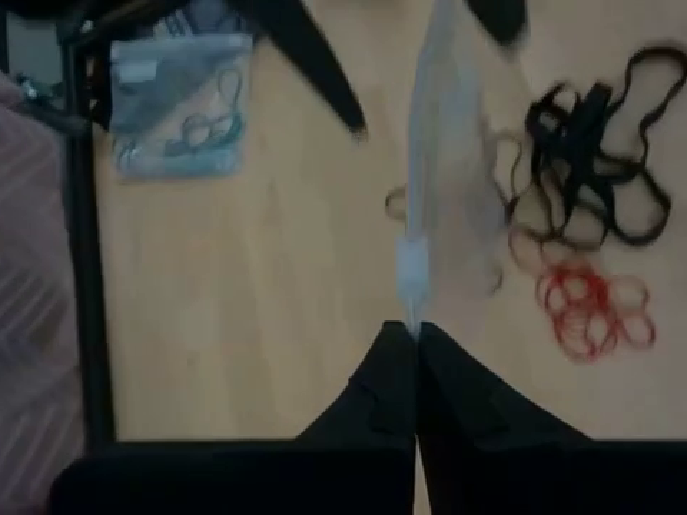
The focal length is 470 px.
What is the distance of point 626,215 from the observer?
14.13 inches

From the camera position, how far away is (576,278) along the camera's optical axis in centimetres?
36.1

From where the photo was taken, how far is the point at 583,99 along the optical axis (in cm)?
39.1

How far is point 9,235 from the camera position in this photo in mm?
1137

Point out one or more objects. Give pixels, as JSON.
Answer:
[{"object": "clear bag", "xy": [441, 170]}]

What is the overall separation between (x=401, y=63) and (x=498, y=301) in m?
0.254

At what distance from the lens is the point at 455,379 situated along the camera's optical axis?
74 millimetres

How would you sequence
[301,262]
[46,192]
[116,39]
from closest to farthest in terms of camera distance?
[301,262] → [116,39] → [46,192]

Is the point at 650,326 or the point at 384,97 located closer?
the point at 650,326

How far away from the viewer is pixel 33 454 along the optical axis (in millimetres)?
982

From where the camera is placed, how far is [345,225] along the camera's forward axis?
43.6cm

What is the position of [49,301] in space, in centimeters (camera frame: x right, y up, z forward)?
(-72.2, -10.8, 118.0)

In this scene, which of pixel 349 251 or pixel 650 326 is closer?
pixel 650 326

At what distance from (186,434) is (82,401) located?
11.3 centimetres

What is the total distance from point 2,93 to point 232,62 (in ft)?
3.391

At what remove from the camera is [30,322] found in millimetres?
1110

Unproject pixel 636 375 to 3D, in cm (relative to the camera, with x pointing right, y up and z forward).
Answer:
(22.1, -8.9, 33.2)

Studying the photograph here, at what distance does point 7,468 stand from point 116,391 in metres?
0.686
